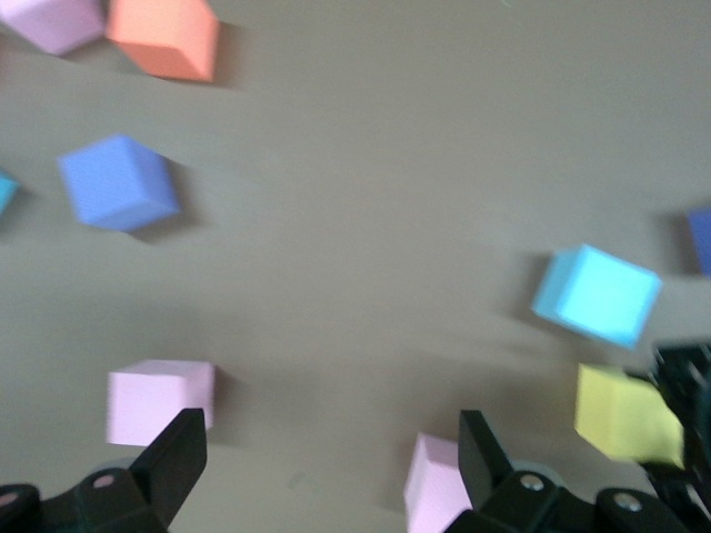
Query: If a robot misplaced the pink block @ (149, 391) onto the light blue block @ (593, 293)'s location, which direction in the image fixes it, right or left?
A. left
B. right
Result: A. left
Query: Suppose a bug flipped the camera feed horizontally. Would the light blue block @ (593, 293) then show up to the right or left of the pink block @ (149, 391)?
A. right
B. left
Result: B. left
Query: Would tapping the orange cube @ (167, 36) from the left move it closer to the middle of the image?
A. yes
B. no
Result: A. yes
